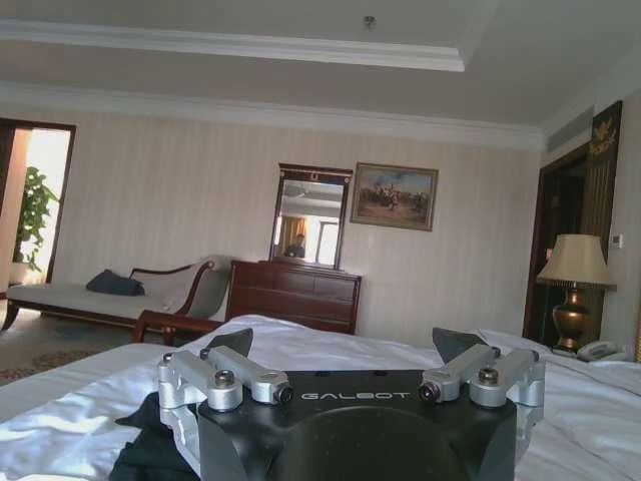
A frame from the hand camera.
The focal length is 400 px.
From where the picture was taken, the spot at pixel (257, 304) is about 3.35 m away.
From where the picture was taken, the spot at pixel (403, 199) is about 3.69 m away.
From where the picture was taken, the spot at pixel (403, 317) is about 3.63 m away.
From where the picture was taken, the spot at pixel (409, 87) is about 3.15 m away.
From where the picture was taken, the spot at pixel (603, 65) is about 2.53 m away.
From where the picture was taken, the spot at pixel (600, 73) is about 2.62 m away.
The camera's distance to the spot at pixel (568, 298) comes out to 2.35 m.
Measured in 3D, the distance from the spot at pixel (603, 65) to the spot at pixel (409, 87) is 1.28 m.
